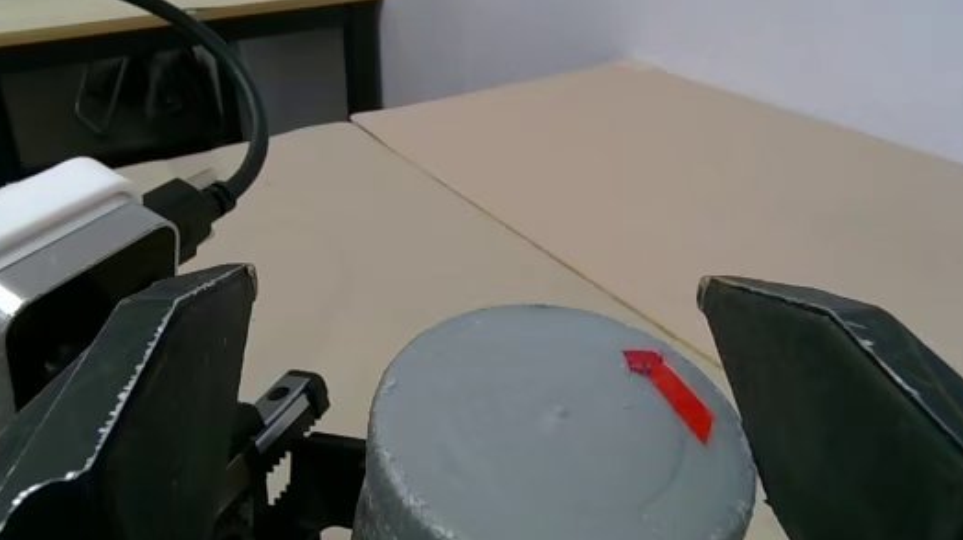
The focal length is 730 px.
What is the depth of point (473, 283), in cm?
44.1
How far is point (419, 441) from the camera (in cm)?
8.2
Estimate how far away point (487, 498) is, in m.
0.083
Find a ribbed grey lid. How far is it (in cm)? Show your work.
Location: (539, 478)
Opposite edges: (367, 441), (753, 496)
Apparent size = √((753 - 367)² + (496 - 441)²) = 390 px
Real size ≈ 4.5 cm
Distance from the camera = focal length · real size / apparent size = 730 · 4.5 / 390 = 8.4 cm
